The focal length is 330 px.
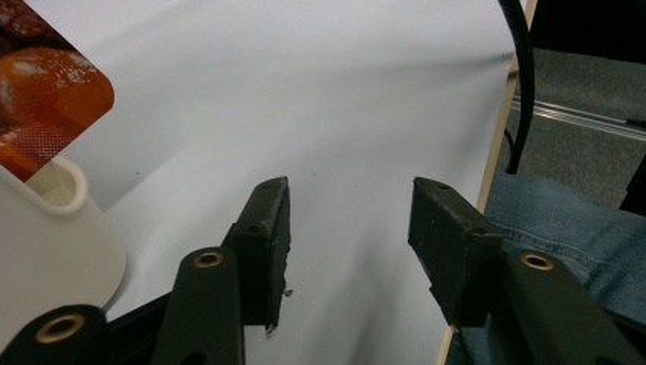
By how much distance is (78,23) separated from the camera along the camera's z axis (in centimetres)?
32.4

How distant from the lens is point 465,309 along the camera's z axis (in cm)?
7.5

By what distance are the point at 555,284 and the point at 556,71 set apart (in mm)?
1537

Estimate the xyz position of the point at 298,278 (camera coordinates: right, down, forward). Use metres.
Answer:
(-0.010, 0.041, 0.139)

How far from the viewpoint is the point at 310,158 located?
188mm

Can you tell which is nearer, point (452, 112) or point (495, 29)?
point (452, 112)

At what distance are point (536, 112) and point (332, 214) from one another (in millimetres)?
1209

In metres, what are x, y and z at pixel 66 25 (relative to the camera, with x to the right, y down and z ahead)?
(-0.254, -0.156, 0.324)

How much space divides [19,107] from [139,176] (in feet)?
0.262

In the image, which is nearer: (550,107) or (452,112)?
(452,112)

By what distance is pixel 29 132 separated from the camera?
0.109 metres

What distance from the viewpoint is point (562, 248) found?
0.257 metres

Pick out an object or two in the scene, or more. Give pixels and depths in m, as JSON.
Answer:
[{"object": "denim-clad leg", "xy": [562, 222], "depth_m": 0.270}]

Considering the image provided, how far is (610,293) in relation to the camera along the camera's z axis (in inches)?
9.24

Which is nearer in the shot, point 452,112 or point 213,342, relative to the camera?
point 213,342

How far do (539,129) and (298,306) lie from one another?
1.175m

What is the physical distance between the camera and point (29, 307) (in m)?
0.102

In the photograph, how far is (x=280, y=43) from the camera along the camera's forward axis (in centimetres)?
28.2
